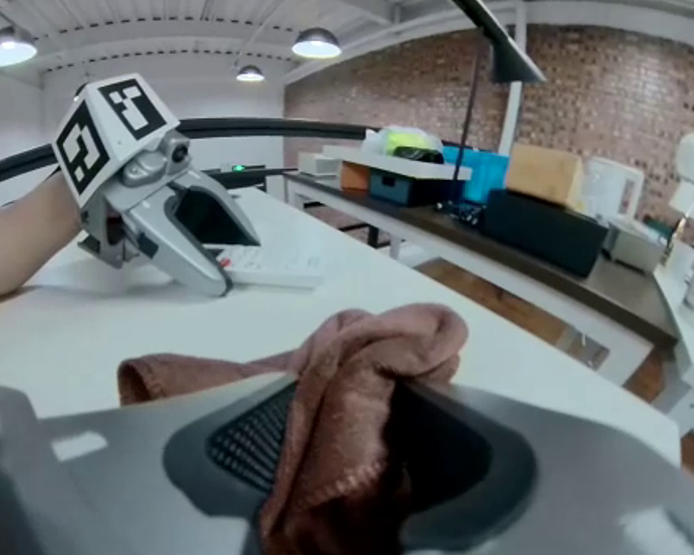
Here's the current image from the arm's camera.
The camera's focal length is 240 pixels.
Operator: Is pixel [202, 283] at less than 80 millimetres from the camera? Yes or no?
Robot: no
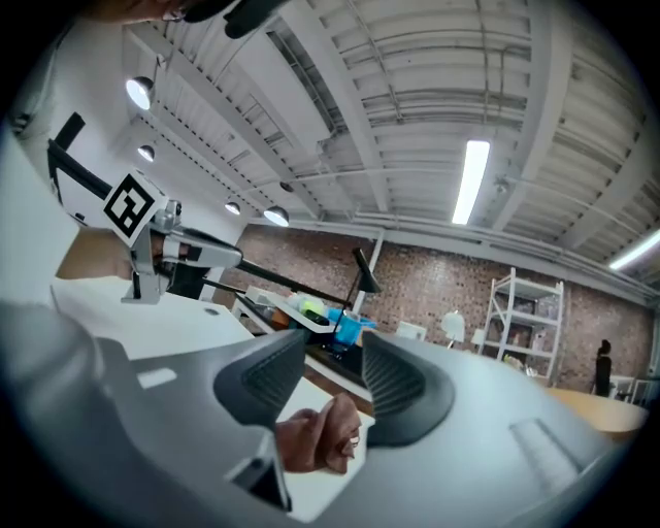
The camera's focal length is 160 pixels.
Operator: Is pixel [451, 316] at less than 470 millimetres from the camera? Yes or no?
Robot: no
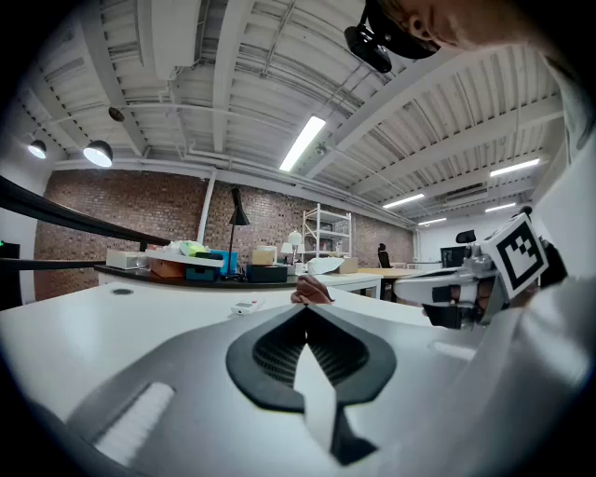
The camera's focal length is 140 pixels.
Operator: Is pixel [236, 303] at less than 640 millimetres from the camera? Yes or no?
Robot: yes
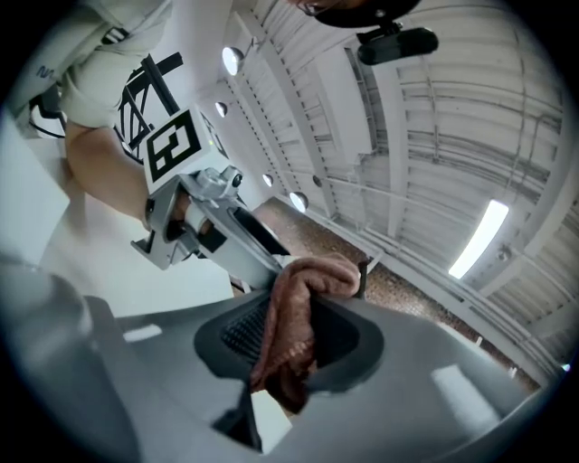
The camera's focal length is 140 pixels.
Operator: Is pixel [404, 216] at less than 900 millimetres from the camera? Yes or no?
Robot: no
